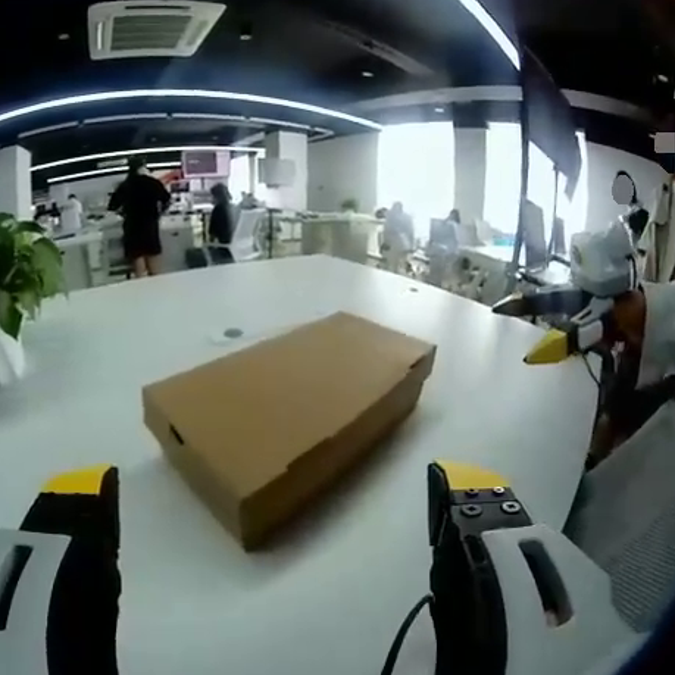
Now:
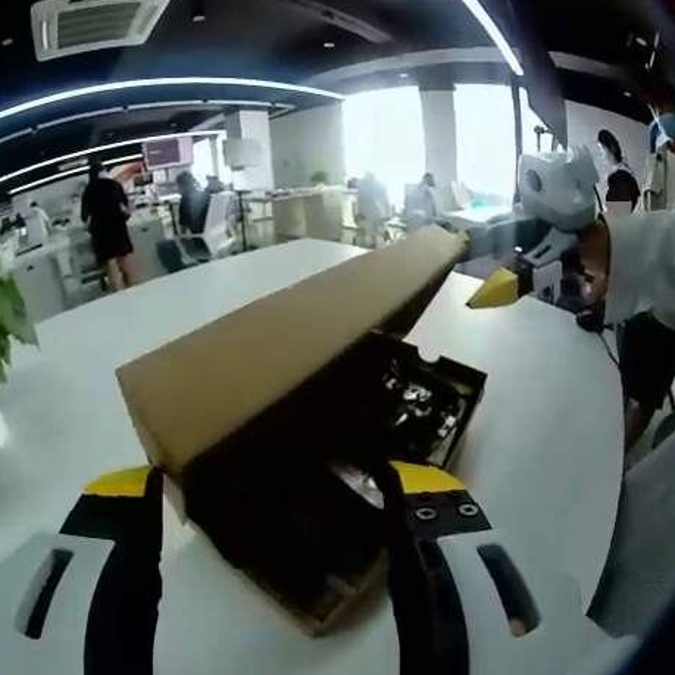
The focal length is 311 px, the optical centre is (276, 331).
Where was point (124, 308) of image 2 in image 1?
[146, 293]
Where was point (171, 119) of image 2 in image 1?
[212, 132]
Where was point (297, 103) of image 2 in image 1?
[336, 129]
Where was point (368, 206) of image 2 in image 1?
[393, 237]
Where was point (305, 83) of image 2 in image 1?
[343, 109]
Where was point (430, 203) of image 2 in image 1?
[453, 238]
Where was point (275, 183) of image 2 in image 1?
[308, 205]
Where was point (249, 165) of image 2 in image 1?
[283, 184]
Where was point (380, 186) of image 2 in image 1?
[407, 218]
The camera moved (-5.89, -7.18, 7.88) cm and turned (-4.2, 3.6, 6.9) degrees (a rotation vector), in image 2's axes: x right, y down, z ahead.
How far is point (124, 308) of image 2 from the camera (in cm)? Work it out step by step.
Same point in image 1: (146, 293)
Lens distortion: too large to triangulate
Estimated depth ≈ 75.4 cm
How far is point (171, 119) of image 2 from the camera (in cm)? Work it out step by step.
Same point in image 1: (212, 132)
Lens distortion: too large to triangulate
Estimated depth ≈ 486.6 cm
